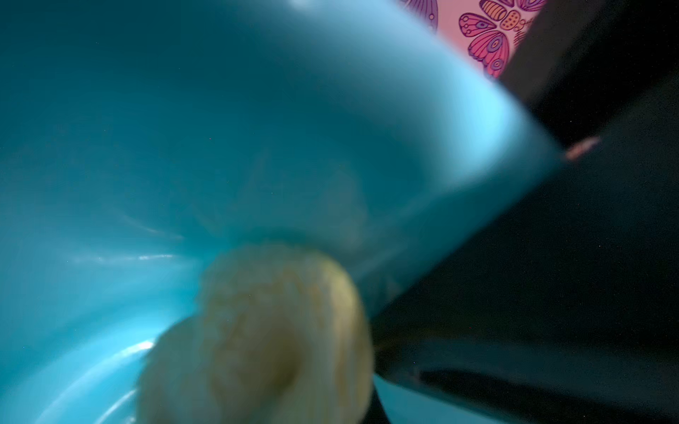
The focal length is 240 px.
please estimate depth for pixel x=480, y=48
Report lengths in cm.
53.1 cm
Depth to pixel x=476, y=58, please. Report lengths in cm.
54.4 cm
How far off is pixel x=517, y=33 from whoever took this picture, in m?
0.496 m
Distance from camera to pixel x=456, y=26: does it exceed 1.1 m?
No
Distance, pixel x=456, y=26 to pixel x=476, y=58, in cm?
8.1 cm
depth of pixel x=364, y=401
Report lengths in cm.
7.3 cm
